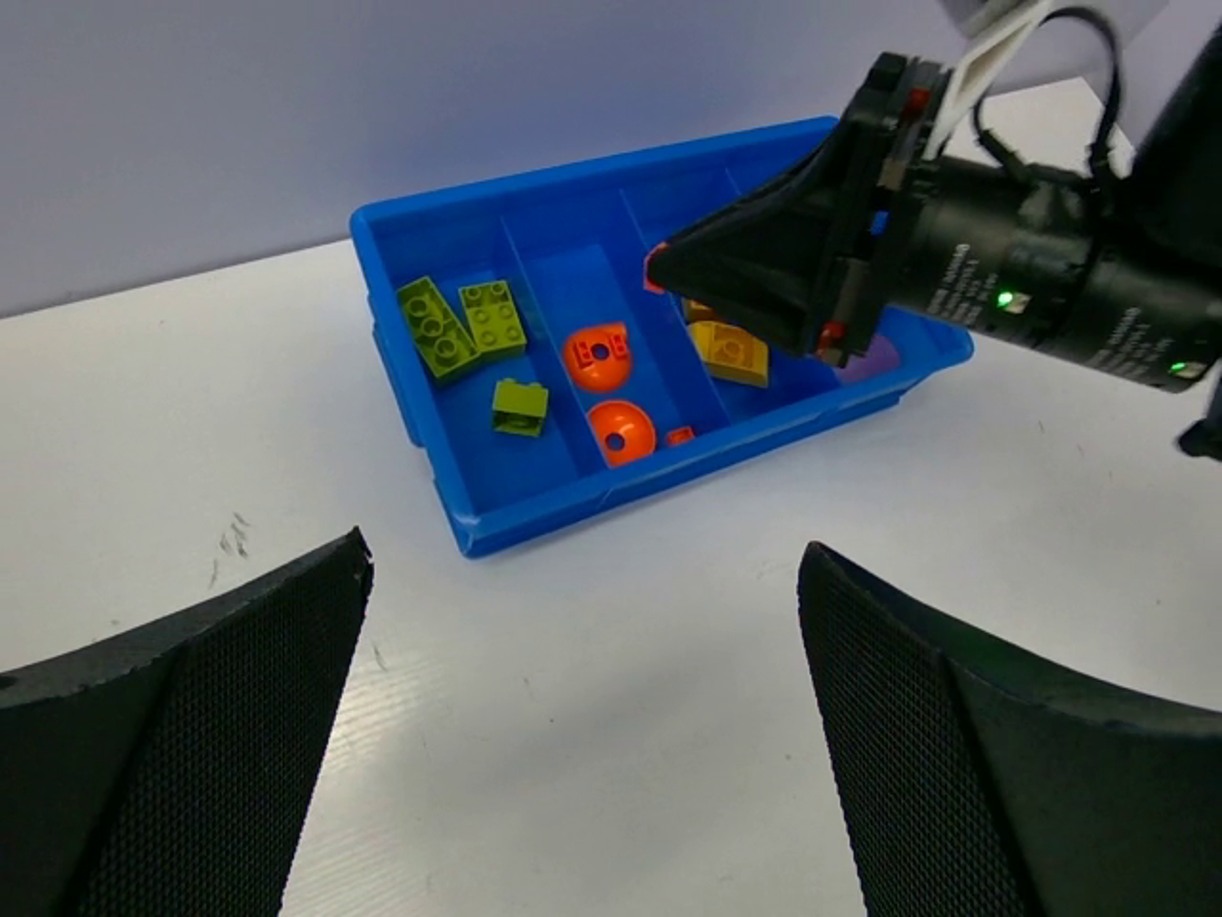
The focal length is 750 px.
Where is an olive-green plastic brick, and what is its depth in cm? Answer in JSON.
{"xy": [493, 319], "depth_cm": 47.8}
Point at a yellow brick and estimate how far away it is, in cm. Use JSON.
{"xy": [736, 358], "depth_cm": 51.3}
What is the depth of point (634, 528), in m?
0.48
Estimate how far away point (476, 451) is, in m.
0.47
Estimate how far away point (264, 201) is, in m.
0.44
